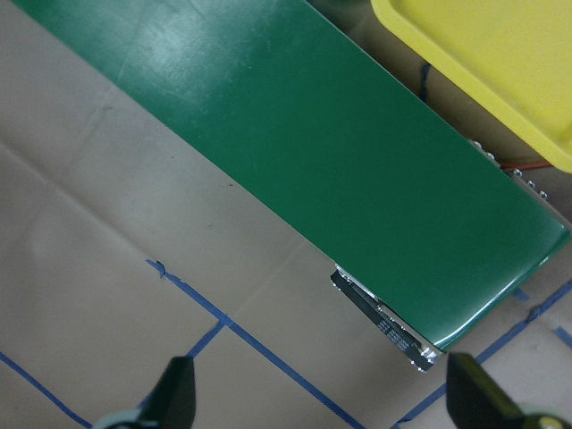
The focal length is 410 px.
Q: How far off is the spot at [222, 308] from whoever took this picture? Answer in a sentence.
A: The estimated depth of the spot at [222, 308] from the camera is 47.2 centimetres.
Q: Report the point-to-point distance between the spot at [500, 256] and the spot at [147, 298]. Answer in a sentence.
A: A straight line from the spot at [500, 256] to the spot at [147, 298] would be 37.5 centimetres long.
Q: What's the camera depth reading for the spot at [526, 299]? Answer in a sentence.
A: The spot at [526, 299] lies at roughly 43.0 centimetres from the camera.
